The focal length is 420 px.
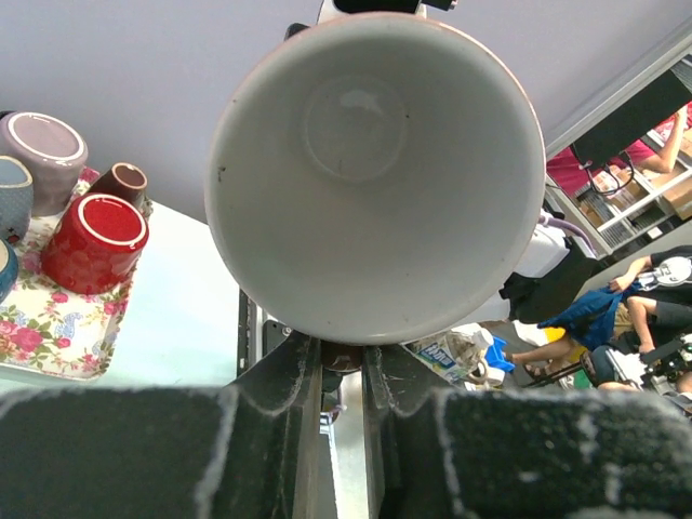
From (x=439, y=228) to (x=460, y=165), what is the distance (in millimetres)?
18

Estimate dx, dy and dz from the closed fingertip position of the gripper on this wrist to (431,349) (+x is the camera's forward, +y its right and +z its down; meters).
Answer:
(0.561, 0.140, 0.129)

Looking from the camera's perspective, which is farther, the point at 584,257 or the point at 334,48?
the point at 584,257

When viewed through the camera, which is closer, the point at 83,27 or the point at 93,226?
the point at 93,226

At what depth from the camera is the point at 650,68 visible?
0.632 metres

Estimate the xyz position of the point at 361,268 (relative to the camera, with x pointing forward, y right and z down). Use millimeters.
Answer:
(118, 3, 2)

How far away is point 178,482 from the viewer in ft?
0.100

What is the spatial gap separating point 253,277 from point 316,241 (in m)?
0.030

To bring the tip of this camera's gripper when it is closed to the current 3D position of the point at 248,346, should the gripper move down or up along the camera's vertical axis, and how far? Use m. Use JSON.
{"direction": "down", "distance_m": 0.102}

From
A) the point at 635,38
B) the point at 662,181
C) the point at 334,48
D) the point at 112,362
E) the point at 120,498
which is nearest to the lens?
the point at 120,498

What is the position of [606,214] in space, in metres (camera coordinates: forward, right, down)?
(3.360, 2.056, -0.386)

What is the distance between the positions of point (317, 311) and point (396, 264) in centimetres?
2.8

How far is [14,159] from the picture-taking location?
419 mm

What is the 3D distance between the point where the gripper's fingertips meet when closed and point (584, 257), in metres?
0.359

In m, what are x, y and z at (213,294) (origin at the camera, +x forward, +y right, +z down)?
(0.613, -0.198, 0.046)

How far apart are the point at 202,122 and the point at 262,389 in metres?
0.629

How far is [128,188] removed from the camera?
19.73 inches

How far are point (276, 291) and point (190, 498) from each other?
2.76 inches

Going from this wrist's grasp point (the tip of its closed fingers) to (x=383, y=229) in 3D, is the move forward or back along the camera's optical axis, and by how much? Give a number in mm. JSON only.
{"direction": "back", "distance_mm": 22}

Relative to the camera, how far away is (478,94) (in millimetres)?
91

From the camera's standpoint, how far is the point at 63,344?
43.3 centimetres

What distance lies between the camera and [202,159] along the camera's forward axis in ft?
2.192

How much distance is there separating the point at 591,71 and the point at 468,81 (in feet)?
2.323

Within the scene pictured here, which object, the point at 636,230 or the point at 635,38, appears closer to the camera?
the point at 635,38

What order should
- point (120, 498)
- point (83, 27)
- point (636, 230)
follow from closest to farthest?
point (120, 498) → point (83, 27) → point (636, 230)

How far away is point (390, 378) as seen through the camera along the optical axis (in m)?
0.082

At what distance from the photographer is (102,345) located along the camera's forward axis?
0.458 metres
